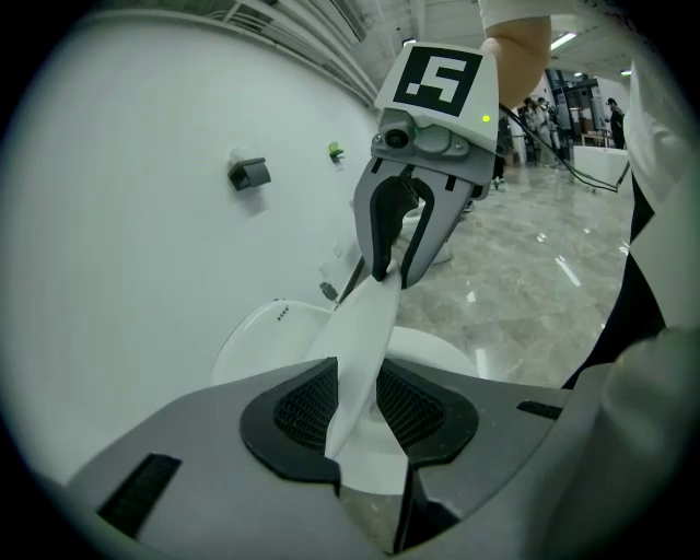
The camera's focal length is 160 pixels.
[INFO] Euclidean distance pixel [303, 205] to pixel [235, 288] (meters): 0.70
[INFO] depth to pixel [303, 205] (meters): 1.04
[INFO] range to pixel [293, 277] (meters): 0.90
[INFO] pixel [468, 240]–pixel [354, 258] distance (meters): 1.05
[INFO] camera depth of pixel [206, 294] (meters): 0.50
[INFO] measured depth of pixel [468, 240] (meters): 1.29
